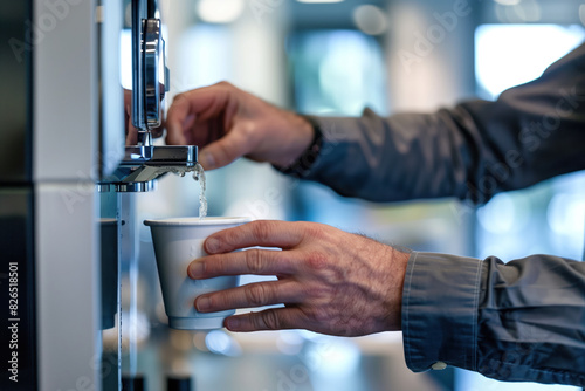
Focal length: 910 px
real distance the white paper cup seen at column 177, row 262 to point column 315, row 158	17 in
the faucet spout seen at column 151, row 165 camera range	29 in
the shirt cuff seen at column 441, row 310 → the faucet spout seen at column 151, row 165 length	11 in
sensor-to-white paper cup seen at column 177, row 262 distance	29 in
point column 315, row 158 distance to camera	45 in
point column 468, row 271 / point column 69, row 272 distance	15 in
